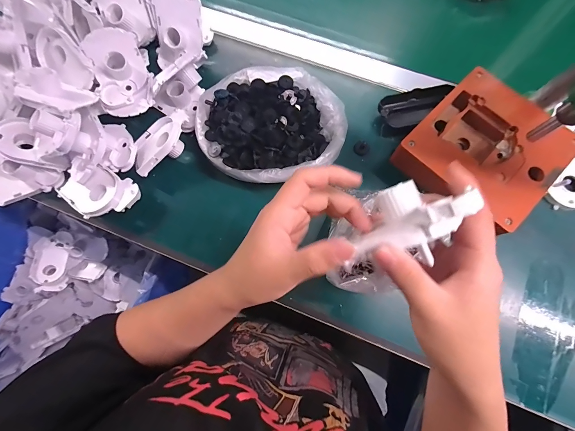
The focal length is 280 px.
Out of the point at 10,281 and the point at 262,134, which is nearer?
the point at 262,134

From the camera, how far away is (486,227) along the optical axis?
7.19 inches

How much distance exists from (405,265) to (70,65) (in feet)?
1.559

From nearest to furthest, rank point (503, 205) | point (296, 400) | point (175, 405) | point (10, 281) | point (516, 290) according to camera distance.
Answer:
1. point (175, 405)
2. point (296, 400)
3. point (503, 205)
4. point (516, 290)
5. point (10, 281)

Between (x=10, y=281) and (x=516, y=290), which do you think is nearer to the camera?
(x=516, y=290)

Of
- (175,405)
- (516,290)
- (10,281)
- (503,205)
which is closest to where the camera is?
(175,405)

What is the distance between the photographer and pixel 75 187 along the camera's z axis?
0.374 metres

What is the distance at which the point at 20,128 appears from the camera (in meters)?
0.371

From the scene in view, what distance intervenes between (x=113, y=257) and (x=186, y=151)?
1.507 ft

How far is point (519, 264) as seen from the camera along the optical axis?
1.191ft

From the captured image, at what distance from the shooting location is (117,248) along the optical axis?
0.704 meters

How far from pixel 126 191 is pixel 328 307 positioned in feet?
0.979

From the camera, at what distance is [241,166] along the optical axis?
0.360 metres

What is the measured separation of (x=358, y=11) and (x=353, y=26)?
0.076 m

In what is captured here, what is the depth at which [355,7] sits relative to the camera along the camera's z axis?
167.4 centimetres

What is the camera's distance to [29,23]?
37.4 centimetres

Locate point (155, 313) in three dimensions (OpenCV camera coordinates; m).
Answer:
(-0.131, 0.097, 0.281)

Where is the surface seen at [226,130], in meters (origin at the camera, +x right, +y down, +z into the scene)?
(-0.077, -0.106, 0.357)

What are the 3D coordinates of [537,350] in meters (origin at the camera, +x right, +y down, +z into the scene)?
(0.296, 0.159, 0.335)

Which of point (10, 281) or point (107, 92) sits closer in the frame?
point (107, 92)

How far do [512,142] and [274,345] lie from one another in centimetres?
36.5

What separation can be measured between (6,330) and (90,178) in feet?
1.779

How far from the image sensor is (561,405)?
1.045 feet
